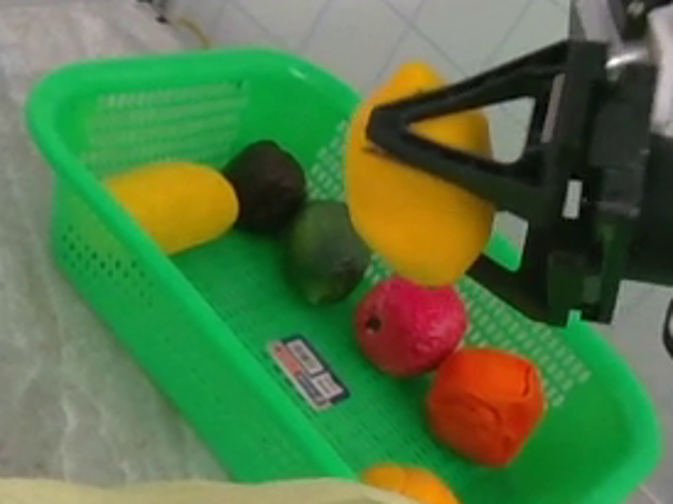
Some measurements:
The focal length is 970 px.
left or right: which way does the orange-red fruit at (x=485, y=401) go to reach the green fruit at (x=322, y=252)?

Left

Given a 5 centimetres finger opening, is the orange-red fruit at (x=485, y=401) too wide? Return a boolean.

True

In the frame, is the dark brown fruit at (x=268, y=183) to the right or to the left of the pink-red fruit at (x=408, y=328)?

Left

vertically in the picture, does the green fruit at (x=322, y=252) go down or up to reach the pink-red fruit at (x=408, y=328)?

Down

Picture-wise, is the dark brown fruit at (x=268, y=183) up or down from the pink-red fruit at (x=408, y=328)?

Up

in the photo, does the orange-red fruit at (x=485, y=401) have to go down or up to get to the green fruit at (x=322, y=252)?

Up

